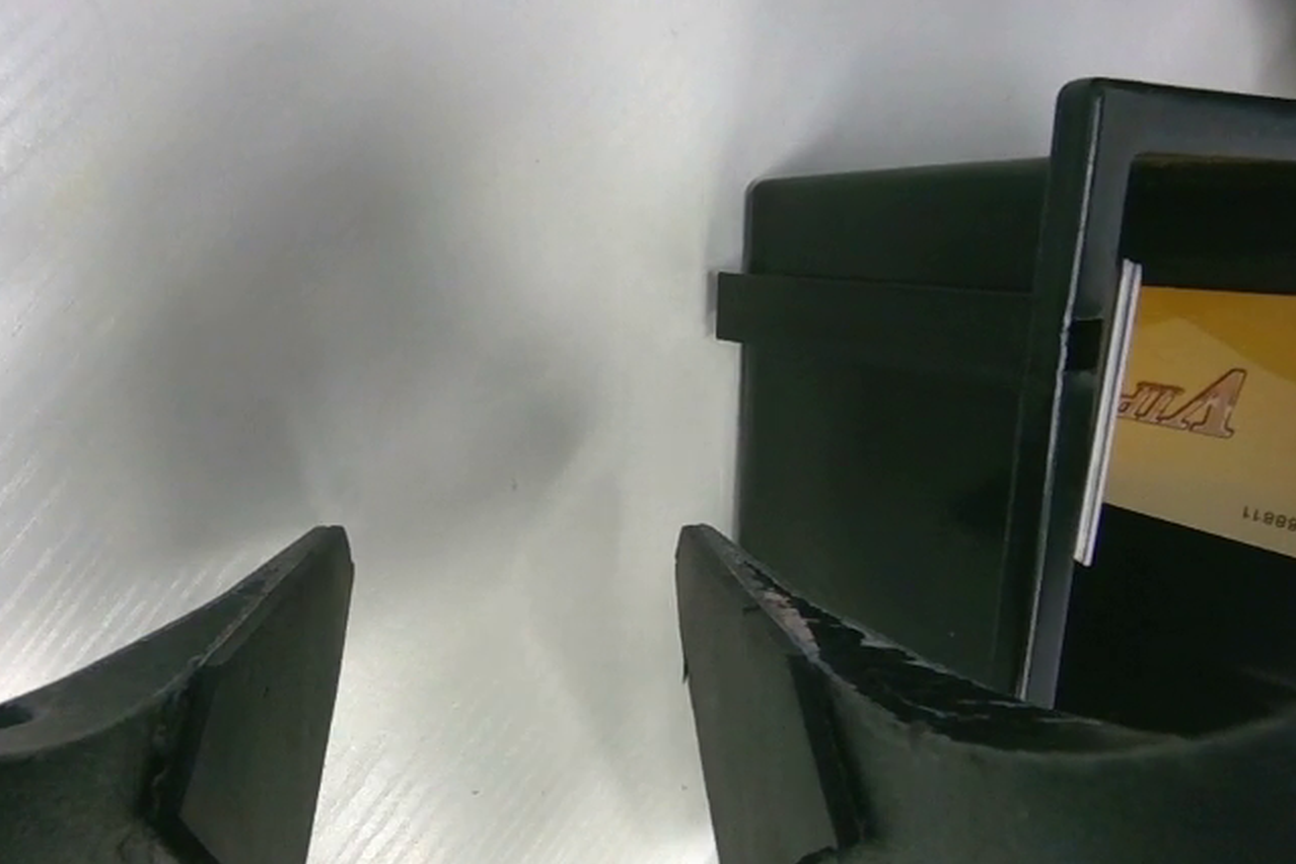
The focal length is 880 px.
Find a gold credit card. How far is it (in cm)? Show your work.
Pixel: (1240, 433)
Opposite edges: (1235, 539), (1250, 294)
Span in the image = sqrt((1250 - 1235)^2 + (539 - 294)^2) = 245 px
Actual span ≈ 5.3 cm
Depth = focal length * actual span / span in the image = 880 * 5.3 / 245 = 19.0 cm
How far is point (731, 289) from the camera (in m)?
0.18
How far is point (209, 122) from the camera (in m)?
0.14
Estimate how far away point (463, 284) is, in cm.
16.2
